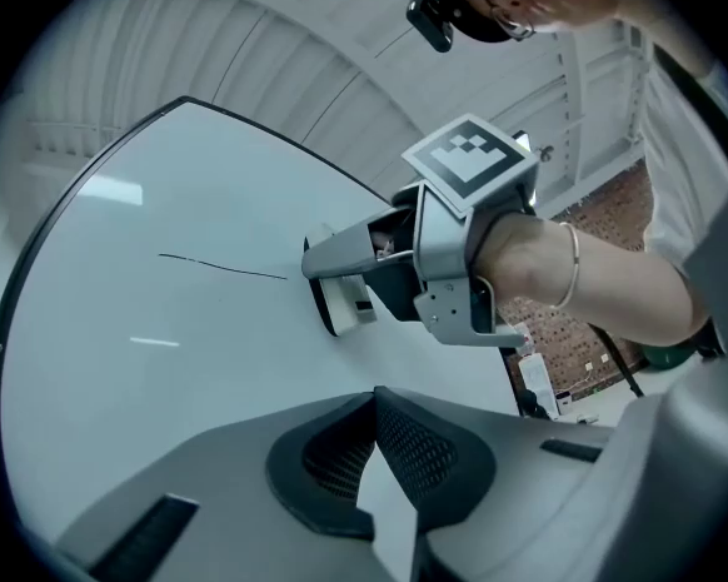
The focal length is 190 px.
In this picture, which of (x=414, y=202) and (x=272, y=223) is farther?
(x=272, y=223)

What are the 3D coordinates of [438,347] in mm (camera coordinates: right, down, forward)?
(134, 101, 316)

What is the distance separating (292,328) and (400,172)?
1744 millimetres

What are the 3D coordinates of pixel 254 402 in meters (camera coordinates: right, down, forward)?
(-0.076, 0.075, 0.107)

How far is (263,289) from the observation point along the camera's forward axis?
15.4 cm

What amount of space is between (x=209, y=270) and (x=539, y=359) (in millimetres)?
2708

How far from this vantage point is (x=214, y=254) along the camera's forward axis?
5.36 inches

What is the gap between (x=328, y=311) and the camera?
0.538ft

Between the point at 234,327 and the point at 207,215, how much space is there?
113 mm

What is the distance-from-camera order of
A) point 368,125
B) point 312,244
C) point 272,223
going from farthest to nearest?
point 368,125, point 272,223, point 312,244

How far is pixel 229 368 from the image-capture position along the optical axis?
10.8 centimetres

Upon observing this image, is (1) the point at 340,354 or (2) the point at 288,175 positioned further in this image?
(2) the point at 288,175

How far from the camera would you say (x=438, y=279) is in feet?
0.401

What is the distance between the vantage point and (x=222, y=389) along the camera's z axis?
9.8 cm

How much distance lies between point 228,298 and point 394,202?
145mm

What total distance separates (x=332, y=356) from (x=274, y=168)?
0.904 ft

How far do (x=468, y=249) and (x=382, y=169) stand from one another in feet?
5.418

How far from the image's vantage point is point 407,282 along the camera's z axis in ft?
0.509

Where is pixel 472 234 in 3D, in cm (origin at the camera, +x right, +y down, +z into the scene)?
(6.9, -3.7, 10.8)

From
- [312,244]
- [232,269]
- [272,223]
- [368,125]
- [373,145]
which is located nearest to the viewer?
[232,269]

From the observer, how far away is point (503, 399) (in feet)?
1.529

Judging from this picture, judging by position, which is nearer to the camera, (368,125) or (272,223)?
(272,223)

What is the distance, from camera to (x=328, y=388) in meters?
0.149
